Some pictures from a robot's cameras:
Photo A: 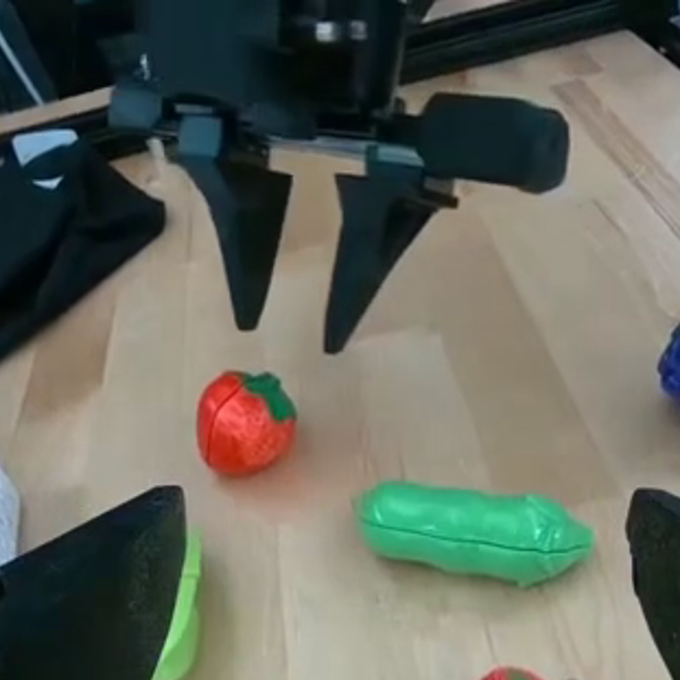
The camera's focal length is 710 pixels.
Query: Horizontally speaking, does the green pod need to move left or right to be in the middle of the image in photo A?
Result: left
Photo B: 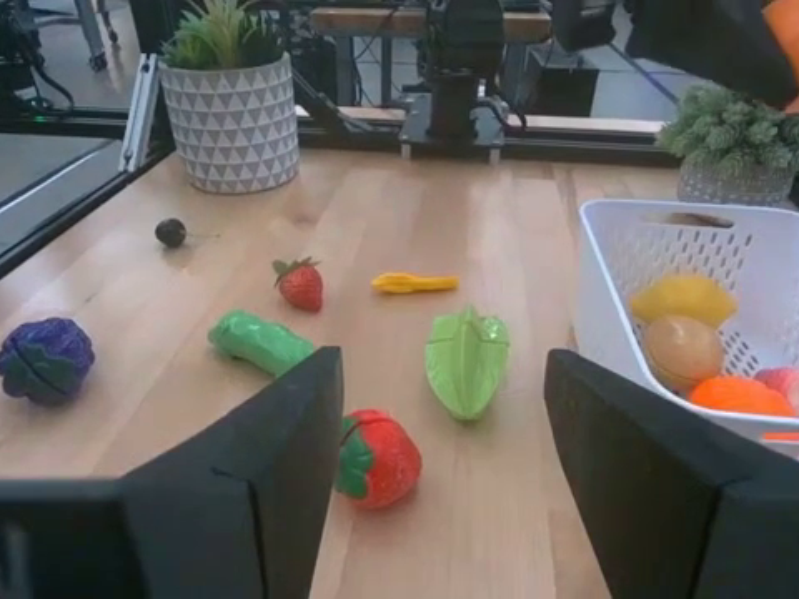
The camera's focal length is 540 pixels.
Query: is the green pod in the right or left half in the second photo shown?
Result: left
